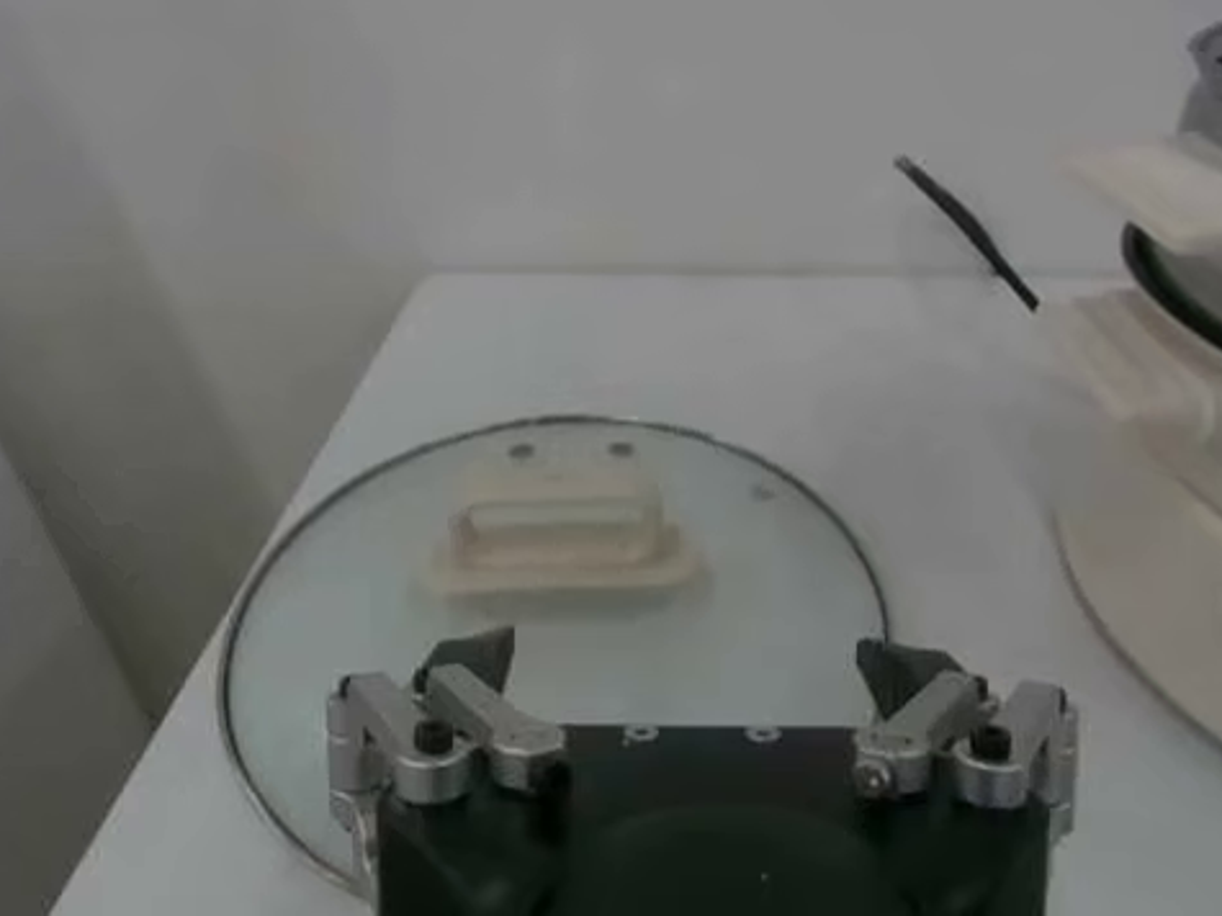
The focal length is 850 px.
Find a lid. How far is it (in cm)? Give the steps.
Position in the image: (564, 567)
Edge pixels: (222, 707), (841, 524)
Apparent size = √((841 − 222)² + (707 − 524)²) = 645 px
True size ≈ 28.4 cm
Distance = focal length × true size / apparent size = 850 × 28.4 / 645 = 37.4 cm
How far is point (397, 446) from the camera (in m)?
0.47
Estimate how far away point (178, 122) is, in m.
0.59
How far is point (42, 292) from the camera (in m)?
0.66
